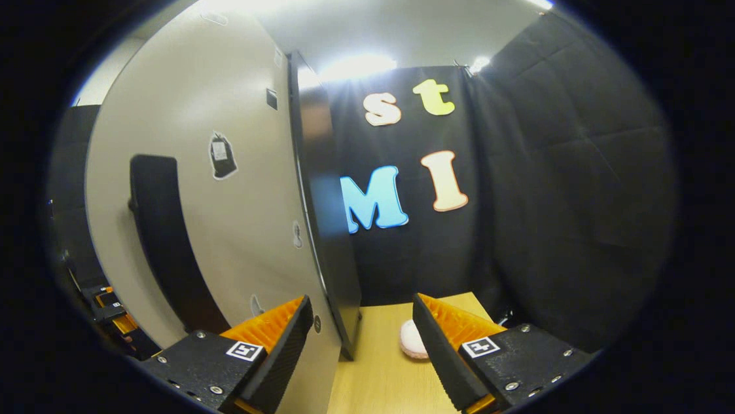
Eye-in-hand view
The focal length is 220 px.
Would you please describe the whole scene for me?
A gripper with black and orange fingers reaches towards a light wooden surface holding a round, pale pink object. On the left is a large pale panel with a long dark handle and a few small stickers. Black material covers the background, where the letters s, t, M and I are displayed beneath bright overhead lights.
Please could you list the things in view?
A two-fingered gripper, a pale panel with a dark handle, stickers, colourful letters, black backdrops, a wooden surface, a pale pink round object and bright lights.
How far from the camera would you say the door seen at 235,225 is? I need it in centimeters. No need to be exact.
17 cm
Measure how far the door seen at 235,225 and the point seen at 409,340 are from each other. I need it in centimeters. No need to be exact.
51 cm
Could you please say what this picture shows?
It shows a wide-angle view past two gripper fingers towards a light wooden surface with a pale pink round object on it, beside a large pale panel with a dark handle and in front of a black backdrop with colourful letters.
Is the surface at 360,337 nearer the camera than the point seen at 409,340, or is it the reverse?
the point seen at 409,340
